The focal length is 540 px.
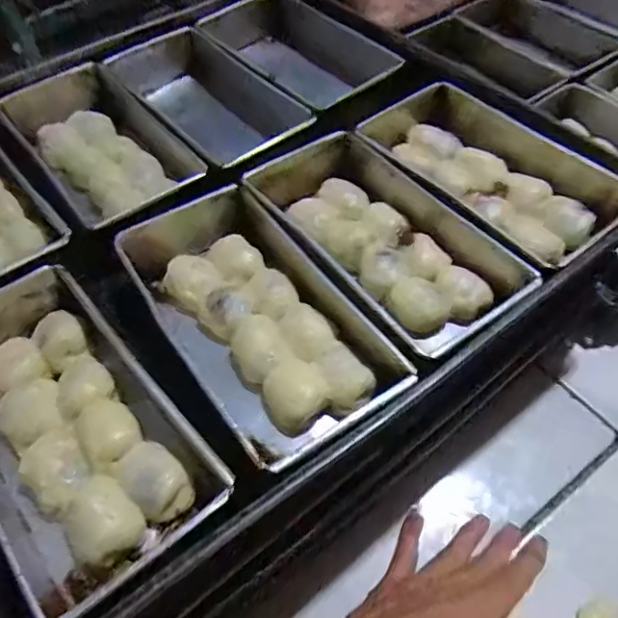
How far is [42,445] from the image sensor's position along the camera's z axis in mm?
309

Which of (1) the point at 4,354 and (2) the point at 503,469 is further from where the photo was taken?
(2) the point at 503,469

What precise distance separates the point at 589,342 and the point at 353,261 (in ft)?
0.80

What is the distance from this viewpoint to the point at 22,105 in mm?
486

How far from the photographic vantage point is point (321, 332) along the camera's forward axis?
35.2 cm

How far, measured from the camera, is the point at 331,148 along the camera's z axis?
17.07 inches

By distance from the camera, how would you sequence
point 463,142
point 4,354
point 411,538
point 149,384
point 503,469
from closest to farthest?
1. point 149,384
2. point 4,354
3. point 411,538
4. point 503,469
5. point 463,142

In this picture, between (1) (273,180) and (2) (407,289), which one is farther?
(1) (273,180)

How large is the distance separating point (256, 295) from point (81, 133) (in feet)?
0.85

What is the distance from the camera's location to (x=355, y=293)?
13.08 inches

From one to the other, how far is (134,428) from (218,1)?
0.47m

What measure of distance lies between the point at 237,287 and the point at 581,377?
12.21 inches

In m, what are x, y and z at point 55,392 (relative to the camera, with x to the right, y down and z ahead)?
(-0.157, 0.052, 0.332)

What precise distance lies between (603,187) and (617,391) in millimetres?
172

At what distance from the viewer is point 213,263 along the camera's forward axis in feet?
1.29

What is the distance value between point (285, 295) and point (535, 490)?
9.58 inches

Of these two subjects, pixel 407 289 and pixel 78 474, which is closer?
pixel 78 474

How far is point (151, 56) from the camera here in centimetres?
52.7

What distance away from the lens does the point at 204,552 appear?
237 mm

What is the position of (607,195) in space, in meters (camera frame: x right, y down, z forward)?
(0.230, -0.087, 0.413)

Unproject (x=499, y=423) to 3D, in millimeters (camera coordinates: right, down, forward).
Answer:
(159, 95, 447)

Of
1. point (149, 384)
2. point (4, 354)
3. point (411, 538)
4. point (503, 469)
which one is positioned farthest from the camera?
point (503, 469)

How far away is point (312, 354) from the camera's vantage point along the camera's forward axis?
1.126ft
